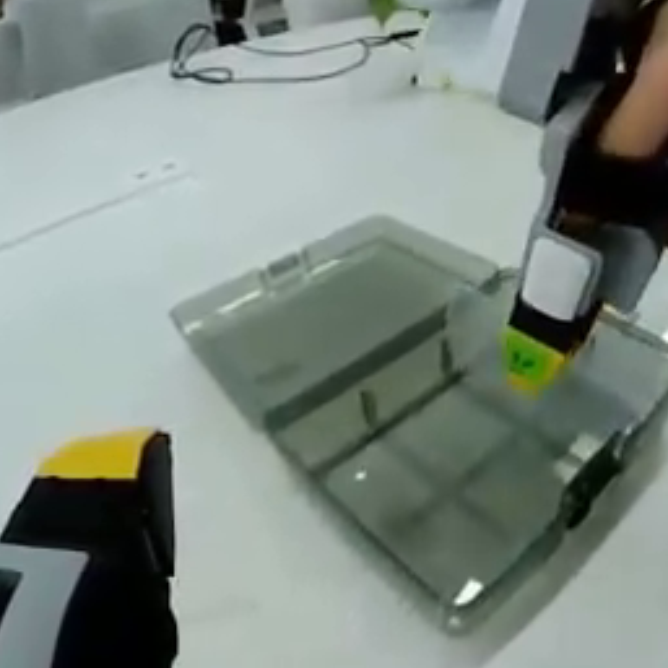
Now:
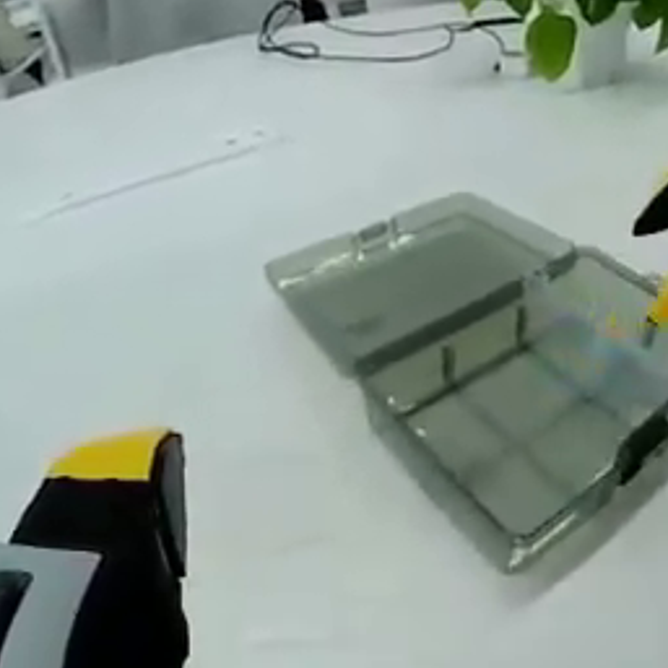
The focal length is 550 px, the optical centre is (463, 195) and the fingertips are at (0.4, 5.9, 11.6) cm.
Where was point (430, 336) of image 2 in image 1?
[349, 378]
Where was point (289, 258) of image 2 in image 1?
[196, 301]
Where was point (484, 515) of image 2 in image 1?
[413, 579]
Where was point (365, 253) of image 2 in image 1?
[276, 290]
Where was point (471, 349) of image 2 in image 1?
[393, 389]
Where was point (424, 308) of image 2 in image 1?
[341, 347]
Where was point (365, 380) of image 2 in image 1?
[276, 435]
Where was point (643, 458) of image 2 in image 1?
[592, 498]
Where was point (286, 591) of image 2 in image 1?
out of view
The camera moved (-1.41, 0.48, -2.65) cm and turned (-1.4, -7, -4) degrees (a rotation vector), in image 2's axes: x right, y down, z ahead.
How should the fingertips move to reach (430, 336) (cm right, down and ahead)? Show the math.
In image 1: (349, 378)
Lens distortion: too large to triangulate
Depth by eye ≈ 26.7 cm
Right of the camera ≈ -1.7 cm
Down from the camera ≈ 7.1 cm
Offset = (right, down, depth) - fingertips = (-1.7, 7.1, 26.7) - (0.4, 5.9, 11.6) = (-2.1, 1.2, 15.1) cm
Is that point where the fingertips would close? no
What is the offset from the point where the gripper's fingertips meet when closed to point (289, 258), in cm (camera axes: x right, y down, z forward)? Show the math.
In image 1: (196, 301)
Lens distortion: too large to triangulate
Depth by eye ≈ 33.1 cm
Right of the camera ≈ -10.9 cm
Down from the camera ≈ 4.0 cm
Offset = (right, down, depth) - fingertips = (-10.9, 4.0, 33.1) - (0.4, 5.9, 11.6) = (-11.3, -1.9, 21.5) cm
Is that point where the fingertips would close? no
